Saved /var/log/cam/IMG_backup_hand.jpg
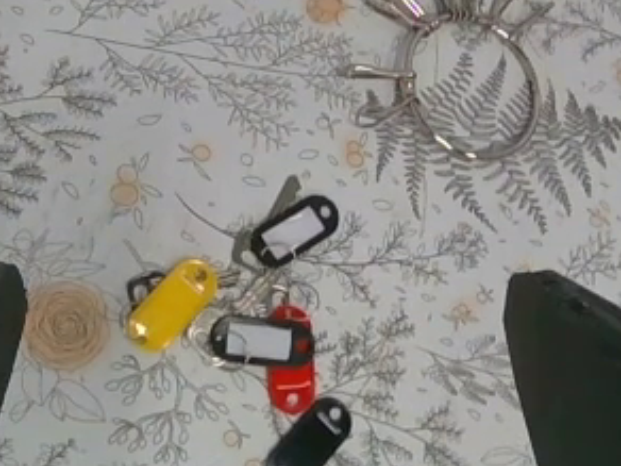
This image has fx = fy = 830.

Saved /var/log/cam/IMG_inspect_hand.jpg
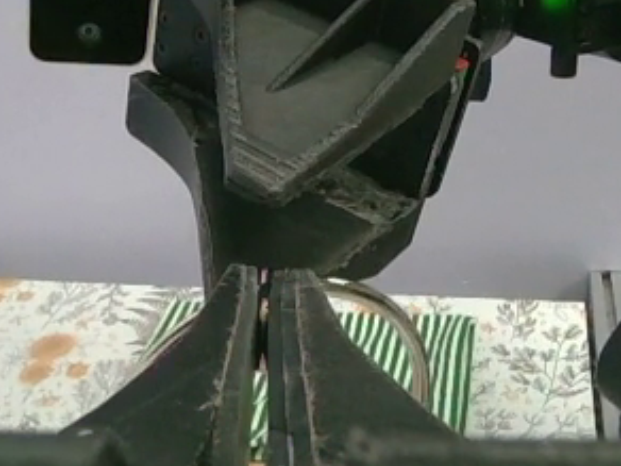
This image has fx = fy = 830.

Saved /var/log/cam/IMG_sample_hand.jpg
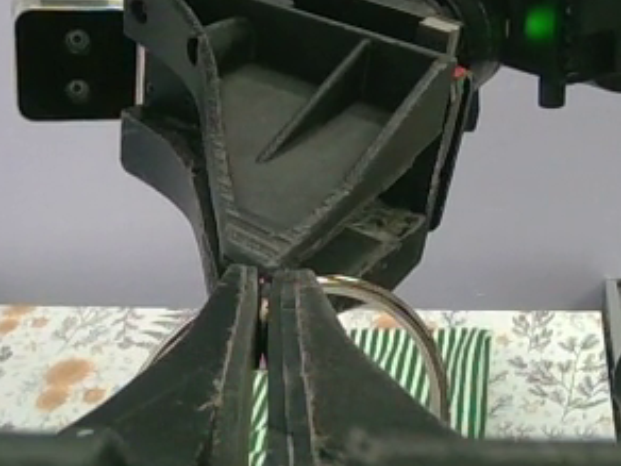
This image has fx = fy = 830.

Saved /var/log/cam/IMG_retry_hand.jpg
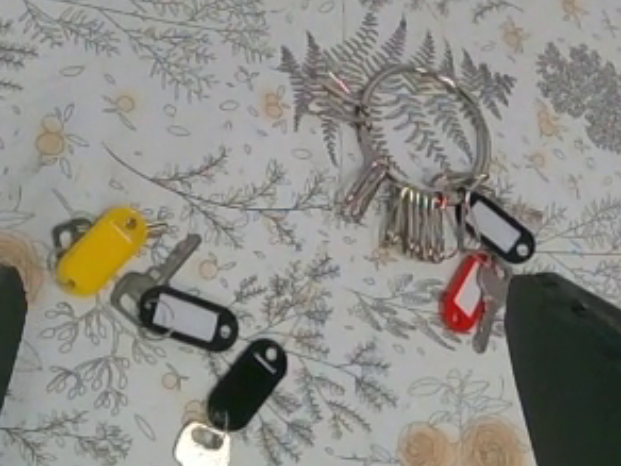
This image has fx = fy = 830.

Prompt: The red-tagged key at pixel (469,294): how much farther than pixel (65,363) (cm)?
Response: about 9.5 cm

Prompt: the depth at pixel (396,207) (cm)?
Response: about 44.4 cm

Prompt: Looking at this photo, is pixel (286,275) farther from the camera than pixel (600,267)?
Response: nope

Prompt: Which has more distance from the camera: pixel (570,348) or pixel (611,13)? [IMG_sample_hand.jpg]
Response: pixel (570,348)

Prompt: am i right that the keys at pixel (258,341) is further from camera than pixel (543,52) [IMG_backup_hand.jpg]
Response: nope

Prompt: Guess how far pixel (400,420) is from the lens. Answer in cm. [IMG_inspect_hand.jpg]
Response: about 8.2 cm

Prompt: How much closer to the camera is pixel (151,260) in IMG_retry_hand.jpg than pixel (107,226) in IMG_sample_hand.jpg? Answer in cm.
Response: 52.4 cm

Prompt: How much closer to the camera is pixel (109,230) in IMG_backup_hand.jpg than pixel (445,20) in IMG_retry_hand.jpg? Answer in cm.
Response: 11.8 cm

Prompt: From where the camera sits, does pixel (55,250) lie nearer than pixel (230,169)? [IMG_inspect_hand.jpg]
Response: nope

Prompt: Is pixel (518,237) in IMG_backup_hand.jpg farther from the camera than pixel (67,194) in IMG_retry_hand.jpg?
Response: yep

